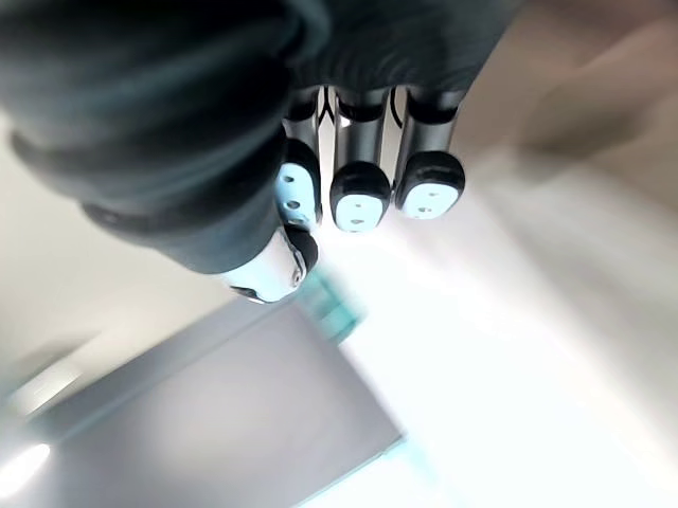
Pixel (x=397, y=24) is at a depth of 0.057m.
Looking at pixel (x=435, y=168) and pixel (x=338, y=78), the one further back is pixel (x=435, y=168).
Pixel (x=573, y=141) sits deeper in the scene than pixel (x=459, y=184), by 0.098m.
